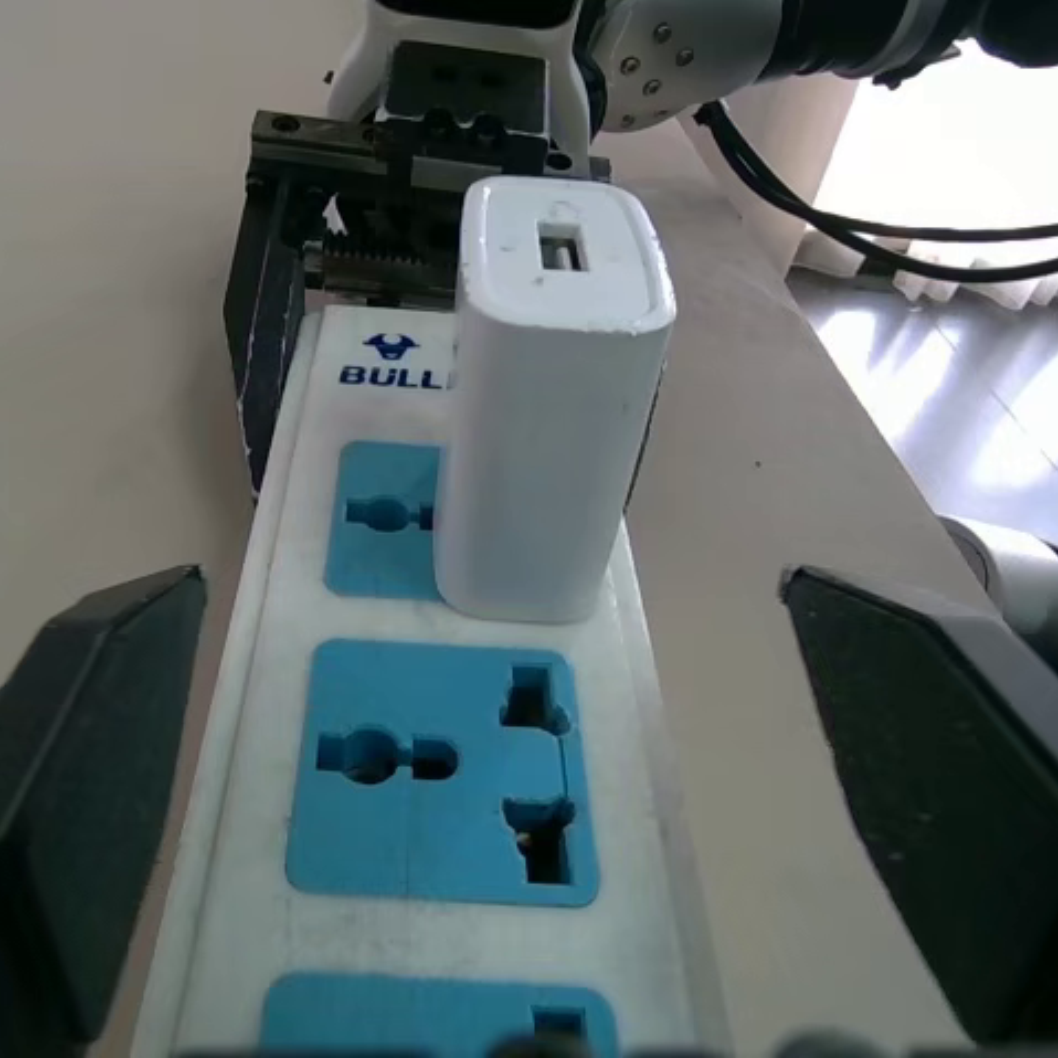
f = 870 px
Prompt: Jaw opening for the charger at (x=555, y=396), in centimeters?
Response: 2.0 centimetres or so.

Prompt: What size is the charger at (x=555, y=396) along its longest edge, in centimeters?
Response: Roughly 5.2 centimetres.

Prompt: Give me the range from the camera to the charger at (x=555, y=396). Use centimeters.
Response: 8.7 centimetres, roughly.

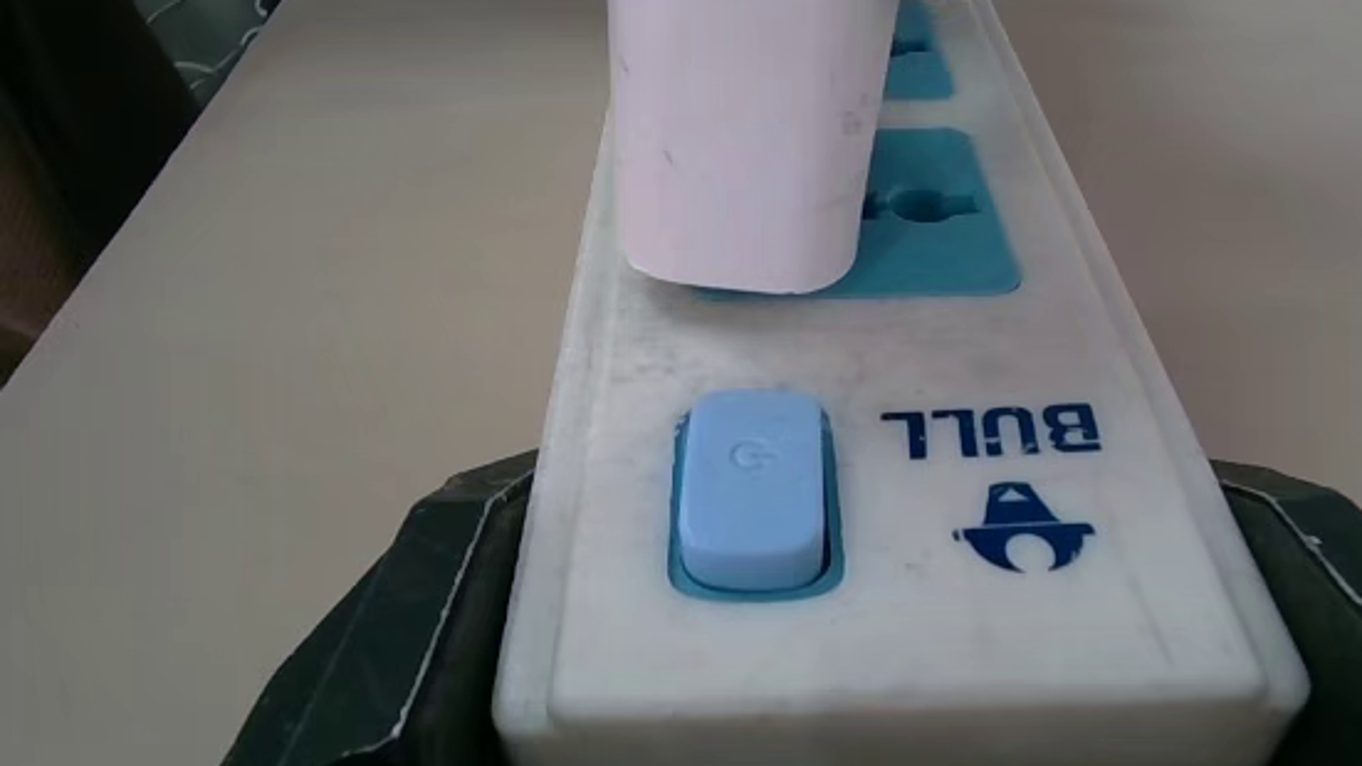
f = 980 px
Prompt: Jaw opening for the blue switch at (x=747, y=495), in centimeters?
Response: 1.2 centimetres or so.

Prompt: Give me the range from the camera to the blue switch at (x=747, y=495). Use centimeters.
Response: 7.4 centimetres, roughly.

